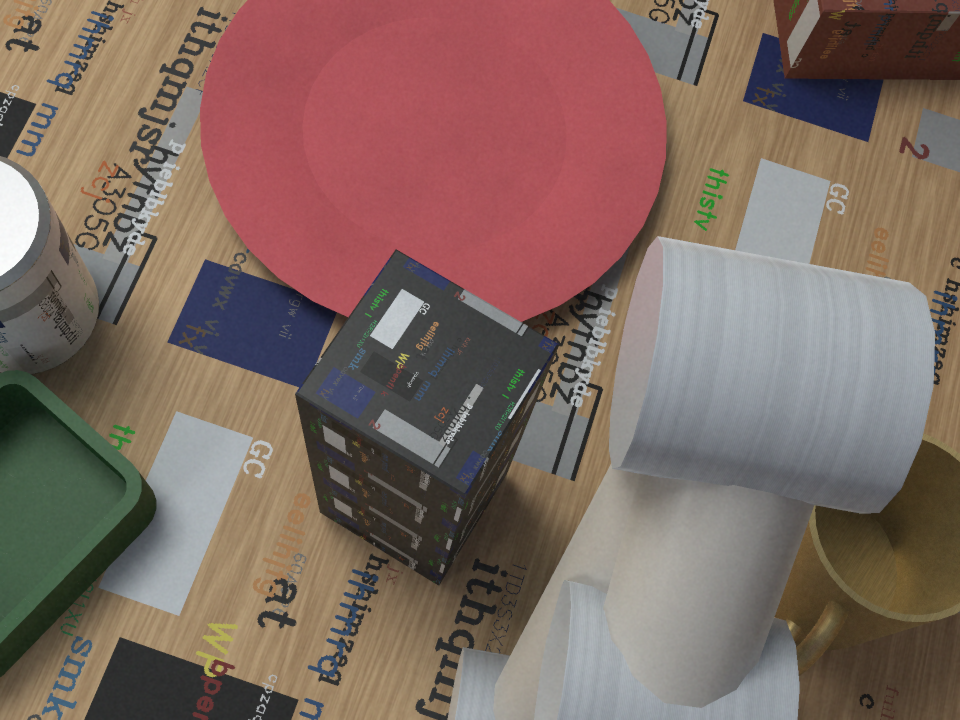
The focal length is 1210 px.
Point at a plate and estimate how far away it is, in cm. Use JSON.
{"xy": [434, 143], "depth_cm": 69.2}
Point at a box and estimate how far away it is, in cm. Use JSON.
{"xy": [419, 413], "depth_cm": 43.4}
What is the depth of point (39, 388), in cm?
58.7
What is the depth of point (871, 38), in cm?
69.3
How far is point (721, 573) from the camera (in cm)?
36.6
